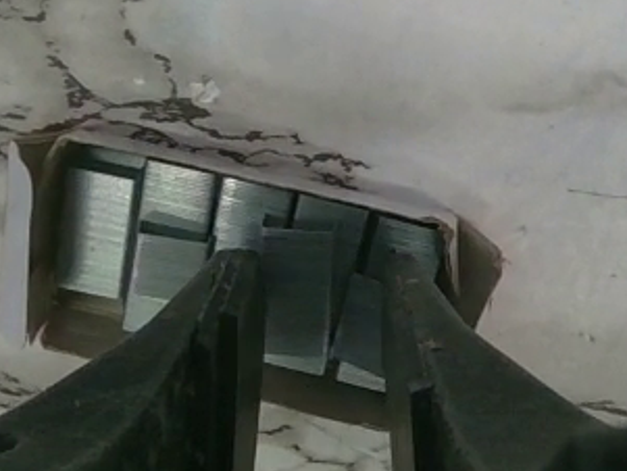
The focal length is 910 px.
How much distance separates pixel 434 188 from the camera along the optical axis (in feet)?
0.52

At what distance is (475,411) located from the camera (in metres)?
0.08

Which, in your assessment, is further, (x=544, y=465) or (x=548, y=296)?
(x=548, y=296)

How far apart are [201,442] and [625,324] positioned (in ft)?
0.33

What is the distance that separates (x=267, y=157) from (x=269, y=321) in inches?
1.16

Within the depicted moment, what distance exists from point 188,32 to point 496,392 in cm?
8.9

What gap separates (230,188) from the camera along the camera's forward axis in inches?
6.11

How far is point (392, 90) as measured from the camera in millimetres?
153

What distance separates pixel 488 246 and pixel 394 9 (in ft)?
0.15

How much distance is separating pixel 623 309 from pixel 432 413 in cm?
9.6

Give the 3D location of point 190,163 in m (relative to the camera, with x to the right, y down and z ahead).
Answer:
(-0.021, -0.013, 0.156)

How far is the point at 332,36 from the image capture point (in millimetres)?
150

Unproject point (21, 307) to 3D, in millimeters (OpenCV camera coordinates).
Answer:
(-51, 12, 164)

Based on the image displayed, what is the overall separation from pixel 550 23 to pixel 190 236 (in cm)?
7.1

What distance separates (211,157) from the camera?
0.523 ft

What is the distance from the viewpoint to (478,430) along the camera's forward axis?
0.251 feet

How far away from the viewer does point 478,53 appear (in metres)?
0.15

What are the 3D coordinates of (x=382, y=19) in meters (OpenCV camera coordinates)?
(0.012, -0.036, 0.148)

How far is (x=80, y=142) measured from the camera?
15.7 cm
